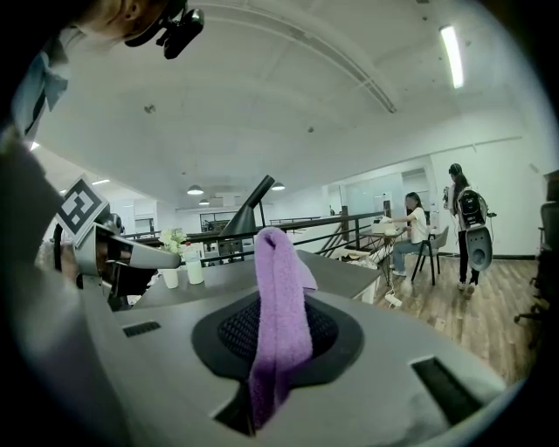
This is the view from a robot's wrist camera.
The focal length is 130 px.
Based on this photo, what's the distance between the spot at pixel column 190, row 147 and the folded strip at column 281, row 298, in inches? 164.8 inches
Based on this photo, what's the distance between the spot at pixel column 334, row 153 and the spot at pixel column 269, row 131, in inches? 80.1 inches
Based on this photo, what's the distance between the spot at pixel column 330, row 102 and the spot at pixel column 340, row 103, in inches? 9.6 inches
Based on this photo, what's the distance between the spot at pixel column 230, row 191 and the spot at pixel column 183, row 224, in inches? 113.7 inches
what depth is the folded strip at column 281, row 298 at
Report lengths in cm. 7.2 centimeters
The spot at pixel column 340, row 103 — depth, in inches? 88.5 inches
